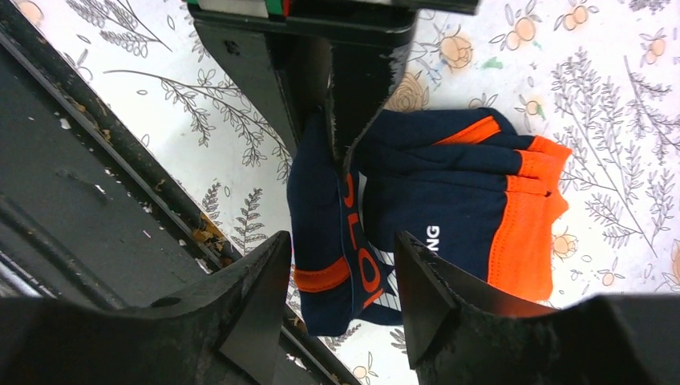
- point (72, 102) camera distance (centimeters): 15.2
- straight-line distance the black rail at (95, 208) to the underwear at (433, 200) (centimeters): 15.9
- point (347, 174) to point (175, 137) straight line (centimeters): 8.4
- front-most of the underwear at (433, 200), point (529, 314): point (529, 314)
